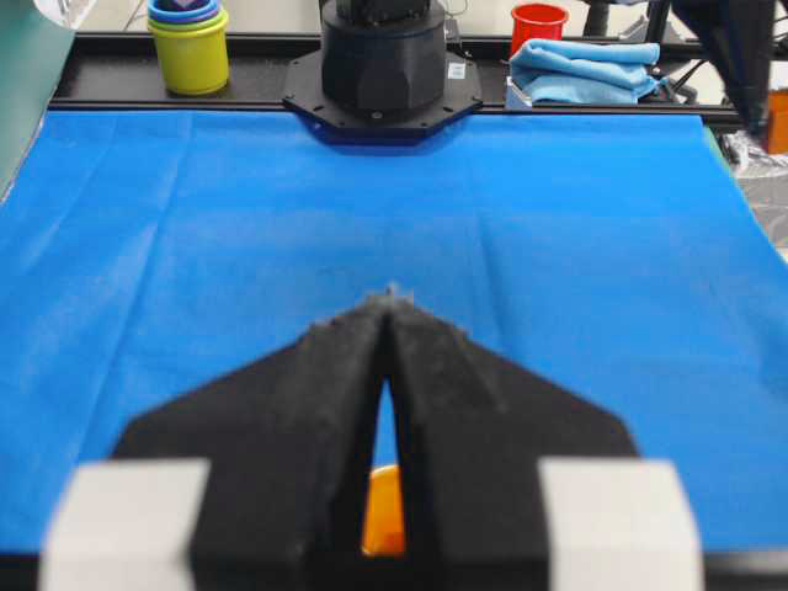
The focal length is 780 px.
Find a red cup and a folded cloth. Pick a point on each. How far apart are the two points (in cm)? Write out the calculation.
Red cup: at (538, 24), depth ≈ 93.9 cm
Folded cloth: at (586, 68), depth ≈ 88.2 cm
Gap in the image plane ≈ 8.2 cm
Depth gap = 93.9 - 88.2 = 5.7 cm
Straight-line distance = √(gap in the image plane² + depth gap²) = √(8.2² + 5.7²) = 10.0 cm
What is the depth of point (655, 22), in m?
0.960
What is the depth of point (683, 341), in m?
0.573
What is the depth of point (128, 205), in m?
0.703
